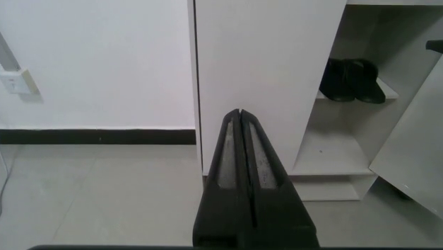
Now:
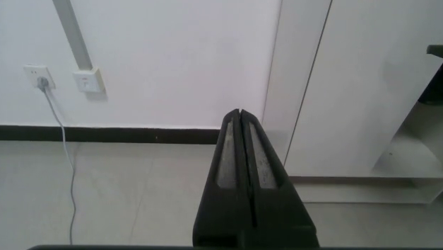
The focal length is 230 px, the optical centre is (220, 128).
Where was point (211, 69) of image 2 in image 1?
[138, 69]
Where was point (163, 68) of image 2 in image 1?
[90, 69]
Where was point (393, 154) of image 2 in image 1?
[325, 151]
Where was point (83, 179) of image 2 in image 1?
[16, 180]
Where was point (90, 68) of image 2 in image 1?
[17, 69]
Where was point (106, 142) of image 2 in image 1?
[47, 144]
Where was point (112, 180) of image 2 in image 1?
[46, 181]
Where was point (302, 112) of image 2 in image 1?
[198, 110]
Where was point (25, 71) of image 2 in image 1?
out of view
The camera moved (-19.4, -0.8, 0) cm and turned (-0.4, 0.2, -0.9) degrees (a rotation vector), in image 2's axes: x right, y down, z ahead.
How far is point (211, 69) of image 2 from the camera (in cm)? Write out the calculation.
Match in image 1: (138, 69)
Lens distortion: small
Corrected for the turn = (138, 69) rotated by (0.4, -0.2, 0.9) degrees = (138, 66)
Shift in x = 138 - 211 = -73 px
Pixels from centre = 138 - 220 = -82 px
Depth = (focal length · move right - pixels from centre · move ahead) / shift = (230 · (-19.4) - (-82) · 0) / (-73) = (-4462 - 0) / (-73) = -4462 / (-73) = 61.1 cm
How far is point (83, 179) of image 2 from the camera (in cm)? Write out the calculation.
Match in image 1: (16, 180)
Lens distortion: small
Corrected for the turn = (16, 180) rotated by (0.4, -0.2, 0.9) degrees = (14, 175)
Shift in x = 14 - 83 = -69 px
Pixels from centre = 14 - 220 = -206 px
Depth = (focal length · move right - pixels from centre · move ahead) / shift = (230 · (-19.4) - (-206) · 0) / (-69) = (-4462 - 0) / (-69) = -4462 / (-69) = 64.7 cm
